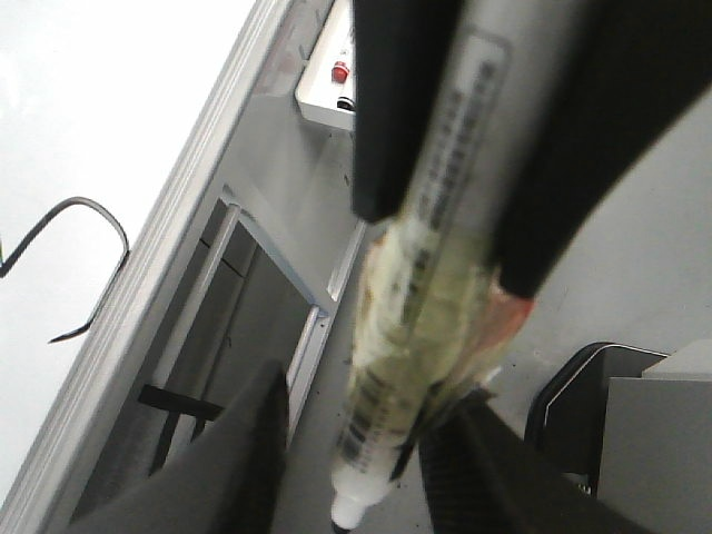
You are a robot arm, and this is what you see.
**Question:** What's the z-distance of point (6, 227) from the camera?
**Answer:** 22.6 cm

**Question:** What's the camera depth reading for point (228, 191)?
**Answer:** 38.0 cm

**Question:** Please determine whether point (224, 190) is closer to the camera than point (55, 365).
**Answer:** nope

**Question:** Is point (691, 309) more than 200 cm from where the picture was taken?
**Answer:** nope

